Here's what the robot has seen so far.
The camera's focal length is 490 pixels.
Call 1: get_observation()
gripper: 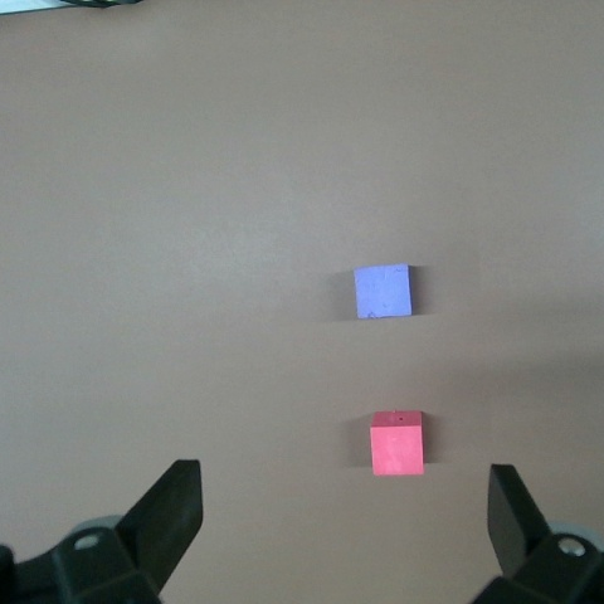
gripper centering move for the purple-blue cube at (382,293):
1.7 cm to the right, then 4.3 cm up
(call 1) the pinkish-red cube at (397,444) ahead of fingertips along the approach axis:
40.0 cm
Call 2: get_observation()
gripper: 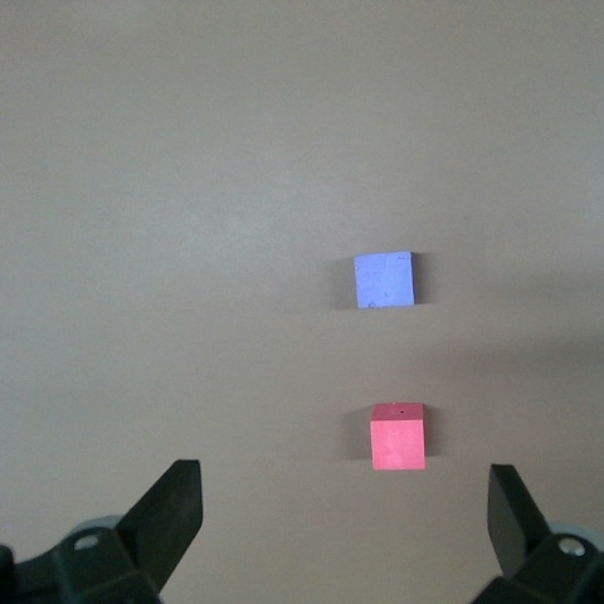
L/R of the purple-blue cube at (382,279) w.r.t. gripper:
right
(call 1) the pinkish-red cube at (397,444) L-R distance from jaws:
3.5 cm to the right
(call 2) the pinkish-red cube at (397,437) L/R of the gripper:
right
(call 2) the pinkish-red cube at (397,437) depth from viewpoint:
55.5 cm
